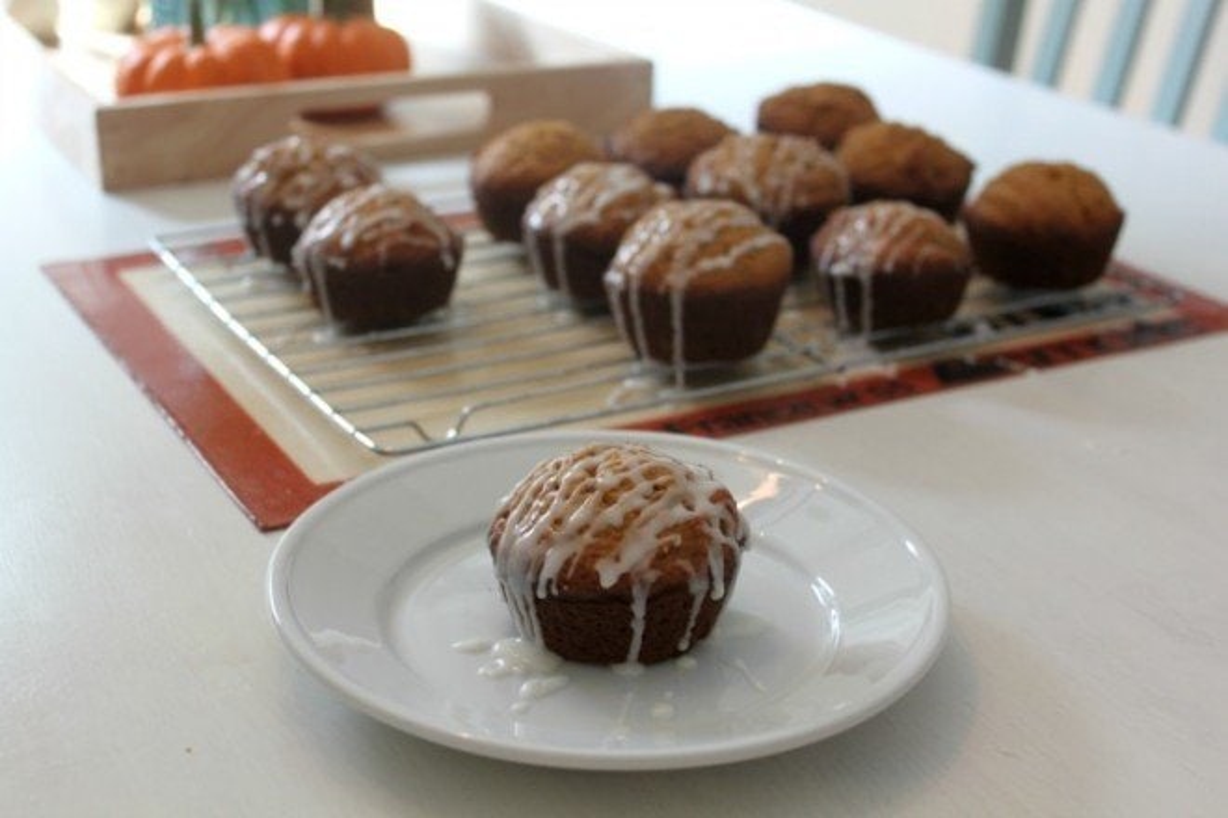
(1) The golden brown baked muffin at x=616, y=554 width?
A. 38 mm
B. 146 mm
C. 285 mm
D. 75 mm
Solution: D
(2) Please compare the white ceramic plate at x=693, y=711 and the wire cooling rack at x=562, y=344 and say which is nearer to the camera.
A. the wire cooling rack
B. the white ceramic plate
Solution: B
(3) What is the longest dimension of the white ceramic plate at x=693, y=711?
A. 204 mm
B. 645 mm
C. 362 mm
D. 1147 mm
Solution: A
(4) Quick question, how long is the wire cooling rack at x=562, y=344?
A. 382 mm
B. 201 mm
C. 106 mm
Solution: A
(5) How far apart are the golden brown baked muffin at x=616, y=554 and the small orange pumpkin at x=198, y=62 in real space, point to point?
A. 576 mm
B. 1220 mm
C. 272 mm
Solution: A
